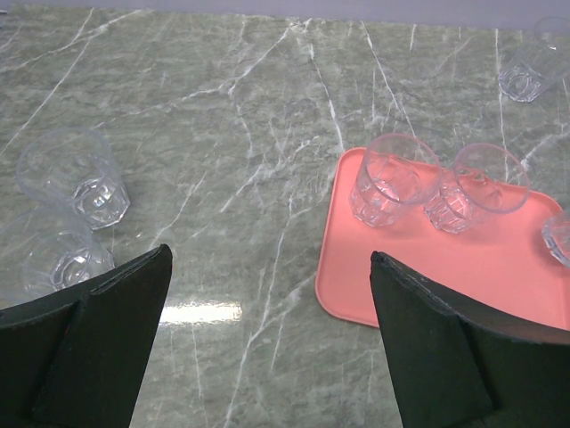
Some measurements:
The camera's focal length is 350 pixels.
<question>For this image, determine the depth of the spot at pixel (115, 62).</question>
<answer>~484 mm</answer>
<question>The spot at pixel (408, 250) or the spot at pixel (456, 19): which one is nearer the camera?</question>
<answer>The spot at pixel (408, 250)</answer>
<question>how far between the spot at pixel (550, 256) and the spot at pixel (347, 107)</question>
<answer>~326 mm</answer>
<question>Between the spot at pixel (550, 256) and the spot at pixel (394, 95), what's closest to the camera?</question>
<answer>The spot at pixel (550, 256)</answer>
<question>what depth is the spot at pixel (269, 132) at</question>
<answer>~467 mm</answer>
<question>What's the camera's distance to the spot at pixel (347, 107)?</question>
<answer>~496 mm</answer>
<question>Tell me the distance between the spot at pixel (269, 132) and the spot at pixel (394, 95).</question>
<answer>~199 mm</answer>
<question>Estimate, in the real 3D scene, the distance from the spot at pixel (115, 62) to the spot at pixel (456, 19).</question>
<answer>~550 mm</answer>
